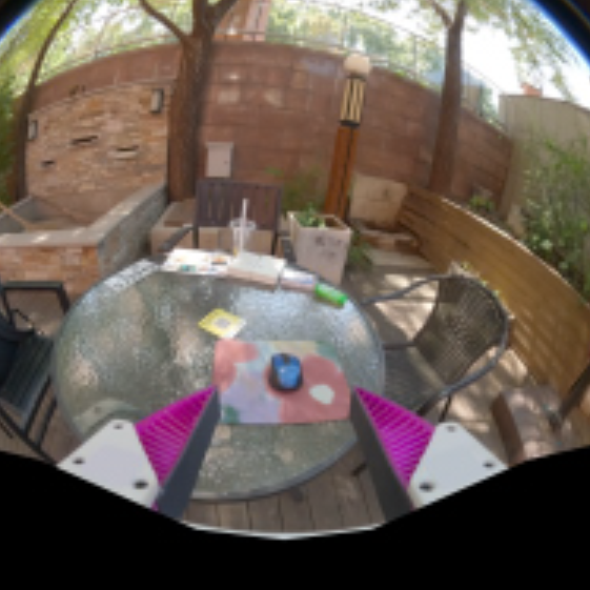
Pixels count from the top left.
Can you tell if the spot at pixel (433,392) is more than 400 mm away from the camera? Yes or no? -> Yes.
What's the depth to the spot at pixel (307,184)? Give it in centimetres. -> About 352.7 cm.
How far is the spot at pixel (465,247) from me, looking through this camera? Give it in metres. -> About 2.555 m.
